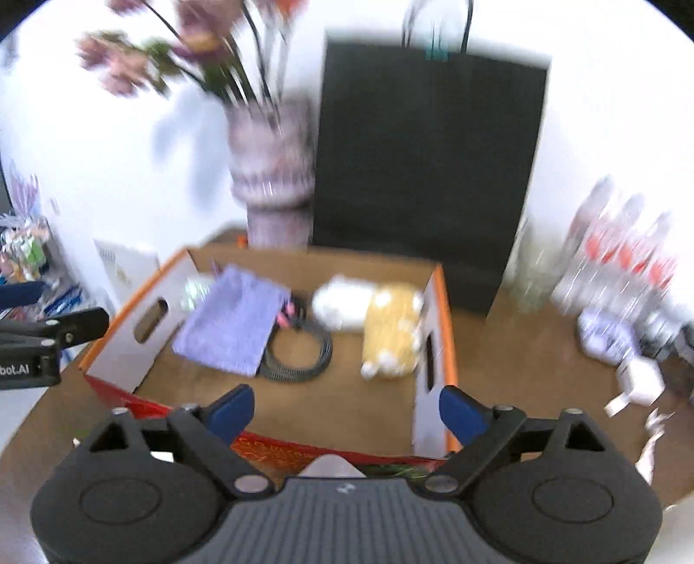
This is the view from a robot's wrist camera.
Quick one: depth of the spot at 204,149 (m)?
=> 0.528 m
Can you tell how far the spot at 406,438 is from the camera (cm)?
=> 26.9 cm
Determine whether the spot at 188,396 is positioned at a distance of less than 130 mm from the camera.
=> No
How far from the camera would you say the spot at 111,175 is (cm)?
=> 66.2 cm
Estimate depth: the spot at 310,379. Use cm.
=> 31.3 cm
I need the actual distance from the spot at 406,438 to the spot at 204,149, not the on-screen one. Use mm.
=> 601 mm
